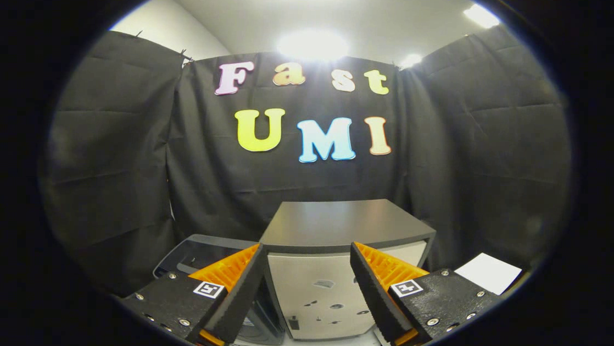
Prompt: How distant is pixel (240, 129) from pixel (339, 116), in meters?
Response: The Euclidean distance from pixel (339, 116) to pixel (240, 129) measures 0.647 meters.

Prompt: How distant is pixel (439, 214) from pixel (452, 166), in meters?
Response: The Euclidean distance from pixel (452, 166) to pixel (439, 214) measures 0.324 meters.

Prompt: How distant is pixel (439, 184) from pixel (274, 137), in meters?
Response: The Euclidean distance from pixel (274, 137) to pixel (439, 184) measures 1.058 meters.

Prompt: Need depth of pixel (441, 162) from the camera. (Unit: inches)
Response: Relative to the camera, pixel (441, 162) sits at a depth of 32.4 inches.

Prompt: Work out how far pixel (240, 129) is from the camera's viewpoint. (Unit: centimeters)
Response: Measured from the camera, pixel (240, 129) is 106.5 centimeters away.

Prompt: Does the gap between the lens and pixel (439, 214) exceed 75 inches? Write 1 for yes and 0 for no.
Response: 0

